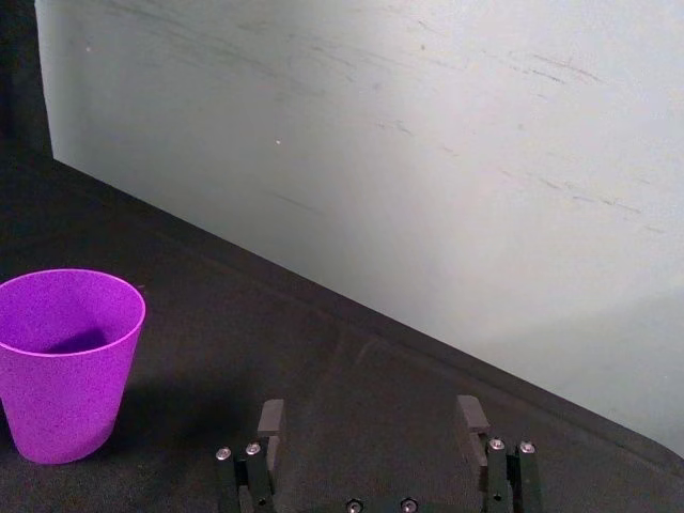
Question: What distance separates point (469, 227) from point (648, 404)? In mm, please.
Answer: It comes to 413 mm.

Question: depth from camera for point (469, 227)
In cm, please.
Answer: Close to 65.8 cm.

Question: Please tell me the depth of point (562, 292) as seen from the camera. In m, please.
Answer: About 0.651 m.

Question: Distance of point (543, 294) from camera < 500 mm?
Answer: no

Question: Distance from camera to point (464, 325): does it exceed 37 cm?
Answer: yes

